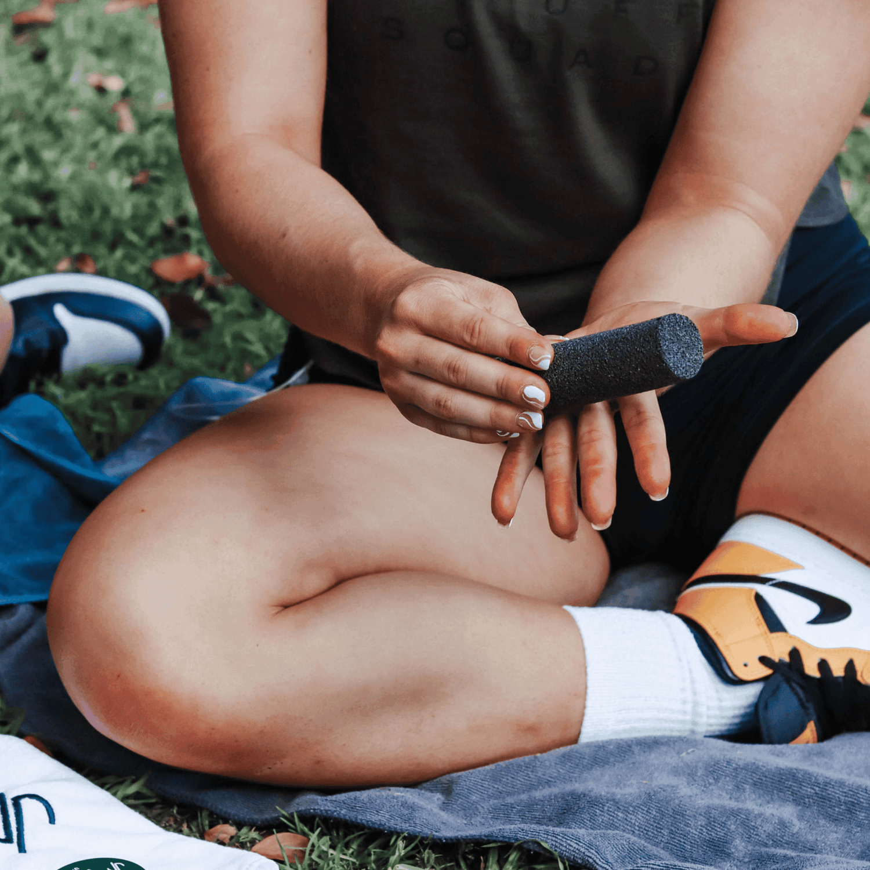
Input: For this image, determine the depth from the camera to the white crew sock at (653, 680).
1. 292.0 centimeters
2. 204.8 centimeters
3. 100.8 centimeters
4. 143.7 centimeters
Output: 3. 100.8 centimeters
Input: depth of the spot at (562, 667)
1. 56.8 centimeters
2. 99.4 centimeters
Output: 2. 99.4 centimeters
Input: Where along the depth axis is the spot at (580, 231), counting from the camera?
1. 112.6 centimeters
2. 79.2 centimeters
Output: 1. 112.6 centimeters
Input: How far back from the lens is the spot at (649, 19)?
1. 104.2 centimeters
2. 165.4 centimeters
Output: 1. 104.2 centimeters
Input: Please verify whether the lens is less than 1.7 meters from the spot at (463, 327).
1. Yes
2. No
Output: 1. Yes
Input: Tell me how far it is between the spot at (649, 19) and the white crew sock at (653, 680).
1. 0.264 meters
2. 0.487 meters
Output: 2. 0.487 meters
